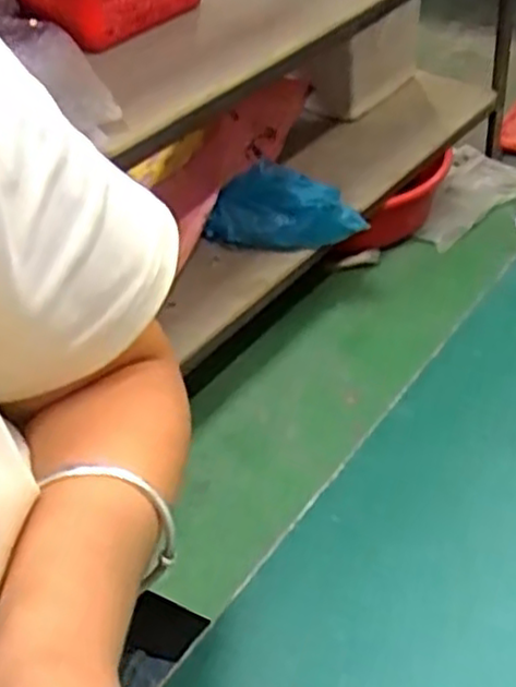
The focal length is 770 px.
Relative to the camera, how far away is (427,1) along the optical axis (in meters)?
2.468

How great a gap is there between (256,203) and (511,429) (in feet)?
3.255

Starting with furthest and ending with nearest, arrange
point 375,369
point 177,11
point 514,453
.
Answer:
point 375,369, point 177,11, point 514,453

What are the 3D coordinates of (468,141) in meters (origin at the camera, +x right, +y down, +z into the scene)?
(0.547, -0.525, 1.955)

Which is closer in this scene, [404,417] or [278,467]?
[404,417]

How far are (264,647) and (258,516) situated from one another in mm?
961

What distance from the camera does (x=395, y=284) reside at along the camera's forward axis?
65.34 inches

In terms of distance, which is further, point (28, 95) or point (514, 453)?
point (514, 453)

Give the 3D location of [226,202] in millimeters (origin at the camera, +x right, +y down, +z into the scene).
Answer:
(-57, -255, 1375)

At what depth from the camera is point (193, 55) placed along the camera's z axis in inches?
49.42

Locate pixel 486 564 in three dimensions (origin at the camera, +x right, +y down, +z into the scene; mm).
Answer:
(110, 106, 371)

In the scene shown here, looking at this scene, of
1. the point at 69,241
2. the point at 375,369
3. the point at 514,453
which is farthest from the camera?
the point at 375,369

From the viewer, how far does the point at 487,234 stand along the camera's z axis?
65.11 inches

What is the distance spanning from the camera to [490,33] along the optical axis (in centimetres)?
230.7

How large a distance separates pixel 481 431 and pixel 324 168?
130.1 centimetres

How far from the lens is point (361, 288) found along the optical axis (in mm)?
1654

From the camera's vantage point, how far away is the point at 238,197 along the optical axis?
1360 millimetres

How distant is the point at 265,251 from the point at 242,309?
0.372 ft

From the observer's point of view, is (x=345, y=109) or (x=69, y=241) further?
(x=345, y=109)

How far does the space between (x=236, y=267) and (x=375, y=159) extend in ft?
1.588

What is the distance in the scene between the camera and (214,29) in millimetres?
1244

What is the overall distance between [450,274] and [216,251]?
1.825 feet

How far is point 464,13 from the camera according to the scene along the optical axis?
8.180 feet
